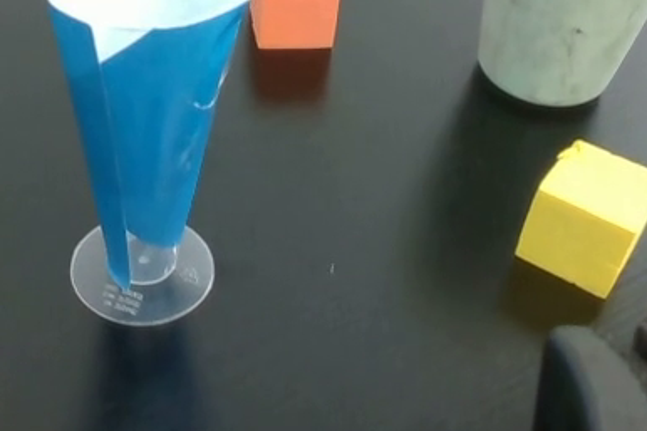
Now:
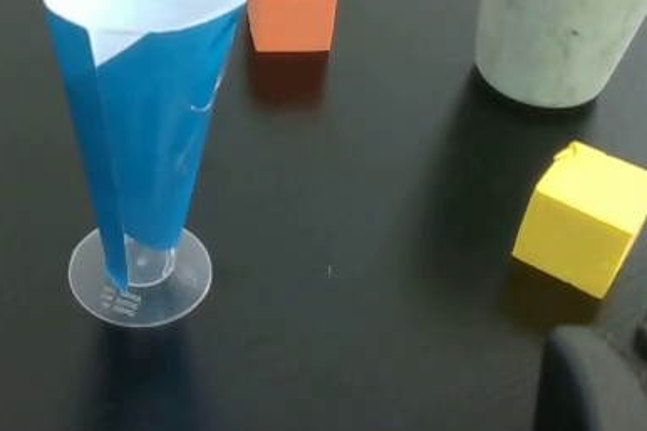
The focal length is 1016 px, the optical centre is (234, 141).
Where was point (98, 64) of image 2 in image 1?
[101, 61]
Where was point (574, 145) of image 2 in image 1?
[577, 143]
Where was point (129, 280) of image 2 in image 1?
[132, 278]
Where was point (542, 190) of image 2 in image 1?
[545, 189]
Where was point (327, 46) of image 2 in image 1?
[330, 43]
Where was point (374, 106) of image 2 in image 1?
[377, 104]
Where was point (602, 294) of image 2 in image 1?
[605, 294]
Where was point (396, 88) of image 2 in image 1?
[399, 85]
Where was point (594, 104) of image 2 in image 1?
[597, 103]
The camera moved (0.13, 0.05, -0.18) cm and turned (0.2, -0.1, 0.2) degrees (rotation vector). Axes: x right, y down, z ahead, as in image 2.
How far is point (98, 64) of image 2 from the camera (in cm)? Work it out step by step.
In image 1: (101, 61)
Lens distortion: small
Without the rotation = (101, 61) rotated by (-0.2, 0.1, -0.2) degrees = (103, 65)
Shift in x = 103 - 98 = 5 px, too small to triangulate
Depth by eye: about 28.6 cm
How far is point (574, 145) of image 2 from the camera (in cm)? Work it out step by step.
In image 1: (577, 143)
Lens distortion: small
Without the rotation = (577, 143) rotated by (-0.2, 0.1, -0.2) degrees = (579, 145)
Shift in x = 579 - 574 = 5 px, too small to triangulate
Depth by eye: about 40.2 cm
